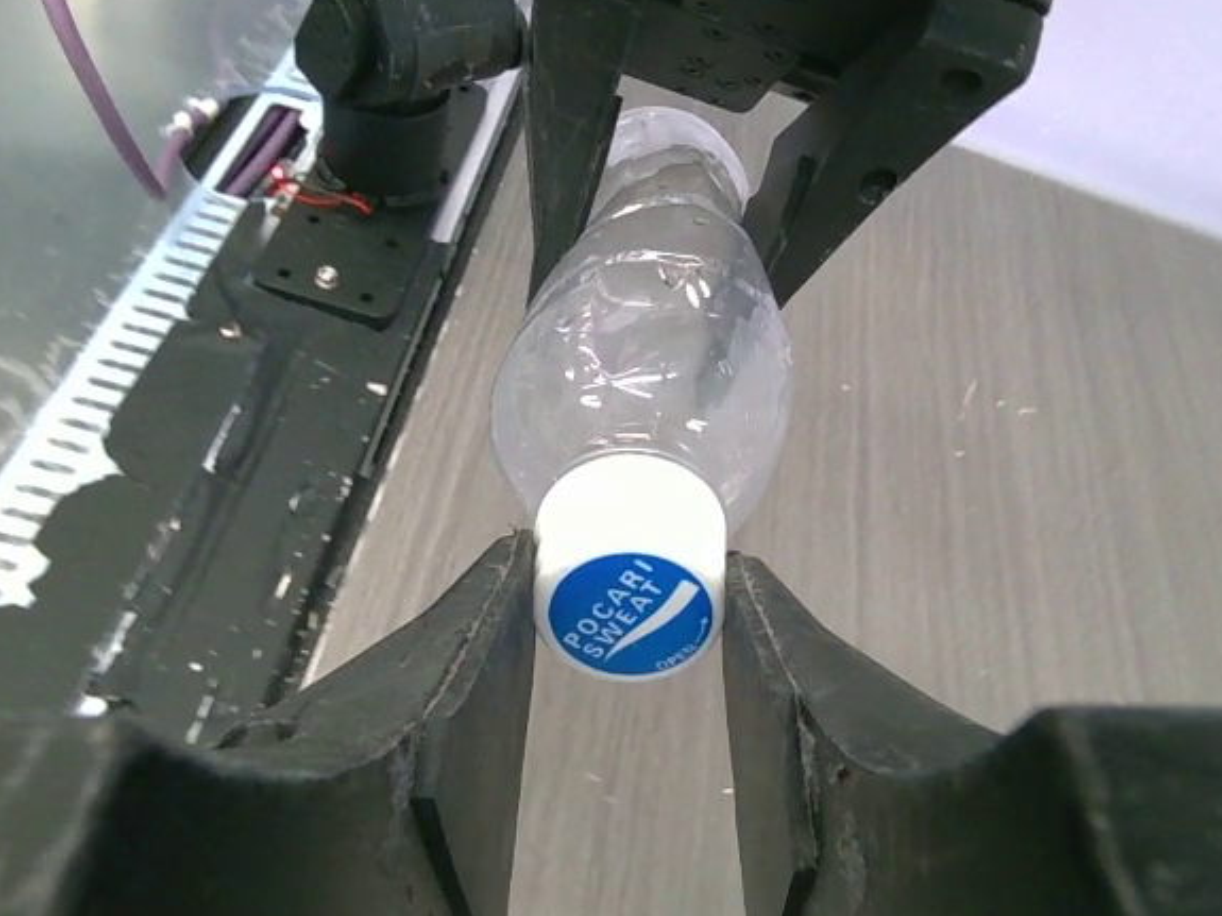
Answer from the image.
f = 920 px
Quick check: is the cap at (632,532) narrow enough for fingers that open to 4 cm?
Answer: yes
i want the cap at (632,532) where the wider bottle at (645,379) is. how far left/right, up/down and forward/back in camera terms? Give it in cm. A rough figure will do. Positive means left and down and forward.
Answer: 0, -2, 3
